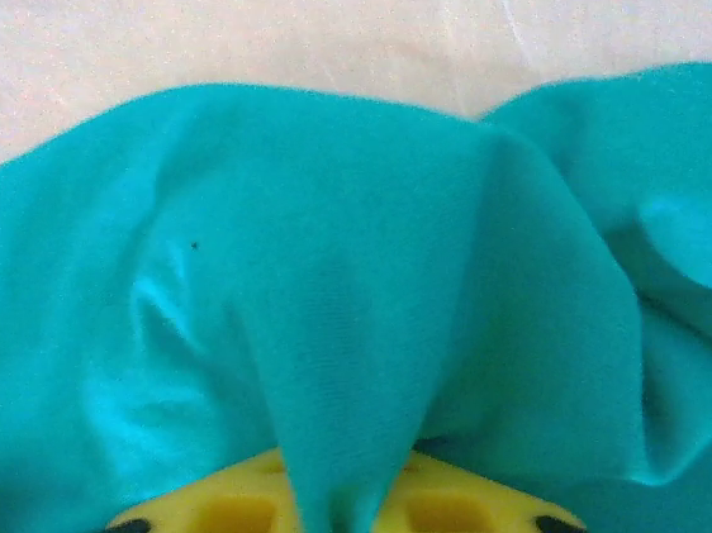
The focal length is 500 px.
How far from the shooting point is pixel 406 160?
0.100 meters

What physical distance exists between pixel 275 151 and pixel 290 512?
76mm

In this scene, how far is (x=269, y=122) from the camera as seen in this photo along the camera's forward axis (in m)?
0.116

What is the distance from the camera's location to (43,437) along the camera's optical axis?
136 mm

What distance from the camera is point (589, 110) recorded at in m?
0.097

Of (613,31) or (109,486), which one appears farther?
(109,486)

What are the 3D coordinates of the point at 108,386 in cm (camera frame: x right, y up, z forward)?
(-6.4, -3.1, 12.5)

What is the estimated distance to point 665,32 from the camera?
3.93 inches

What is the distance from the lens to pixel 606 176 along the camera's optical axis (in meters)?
0.092

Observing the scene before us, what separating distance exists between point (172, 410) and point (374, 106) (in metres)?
0.086

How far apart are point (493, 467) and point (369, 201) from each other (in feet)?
0.183

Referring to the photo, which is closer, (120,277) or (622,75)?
(622,75)

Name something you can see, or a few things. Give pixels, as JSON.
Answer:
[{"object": "shirt", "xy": [352, 393]}]

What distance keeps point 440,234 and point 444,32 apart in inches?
1.91

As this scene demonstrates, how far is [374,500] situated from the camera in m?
0.070

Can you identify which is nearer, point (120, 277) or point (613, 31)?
point (613, 31)

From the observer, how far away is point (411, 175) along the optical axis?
9.8 cm

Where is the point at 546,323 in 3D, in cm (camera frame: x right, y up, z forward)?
(3.4, -1.0, 9.1)
